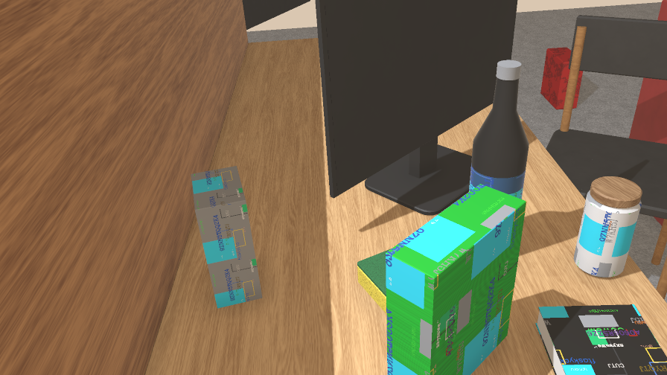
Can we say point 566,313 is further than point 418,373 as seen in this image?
Yes

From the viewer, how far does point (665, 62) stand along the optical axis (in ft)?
5.498

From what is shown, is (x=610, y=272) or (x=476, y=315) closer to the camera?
(x=476, y=315)

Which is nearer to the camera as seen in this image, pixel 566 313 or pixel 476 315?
pixel 476 315

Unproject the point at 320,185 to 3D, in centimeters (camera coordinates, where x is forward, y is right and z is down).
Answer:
(107.2, -2.5, -0.4)

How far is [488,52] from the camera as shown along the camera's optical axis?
1.060m

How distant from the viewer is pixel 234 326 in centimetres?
76.7

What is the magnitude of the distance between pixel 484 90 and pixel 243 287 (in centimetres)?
62.3

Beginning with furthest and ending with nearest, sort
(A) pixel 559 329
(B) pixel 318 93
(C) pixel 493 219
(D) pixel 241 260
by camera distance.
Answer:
(B) pixel 318 93
(D) pixel 241 260
(A) pixel 559 329
(C) pixel 493 219

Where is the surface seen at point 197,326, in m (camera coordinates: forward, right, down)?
(0.771, -0.189, 0.193)

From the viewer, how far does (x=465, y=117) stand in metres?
1.081

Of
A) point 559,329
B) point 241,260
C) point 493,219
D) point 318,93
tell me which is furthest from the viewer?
point 318,93

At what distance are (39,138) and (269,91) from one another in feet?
3.401

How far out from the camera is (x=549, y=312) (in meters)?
0.711

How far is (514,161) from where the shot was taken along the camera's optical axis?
0.756 meters

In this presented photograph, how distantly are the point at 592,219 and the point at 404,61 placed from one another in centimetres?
36.6

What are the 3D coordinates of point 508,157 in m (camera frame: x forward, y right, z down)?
(0.752, 0.238, -0.041)

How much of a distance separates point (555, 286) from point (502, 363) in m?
0.172

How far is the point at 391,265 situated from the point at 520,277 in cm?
34.6

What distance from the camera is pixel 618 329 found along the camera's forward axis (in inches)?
26.82

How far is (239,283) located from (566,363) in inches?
17.08

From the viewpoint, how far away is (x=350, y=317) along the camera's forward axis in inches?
30.23

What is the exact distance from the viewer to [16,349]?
0.438m
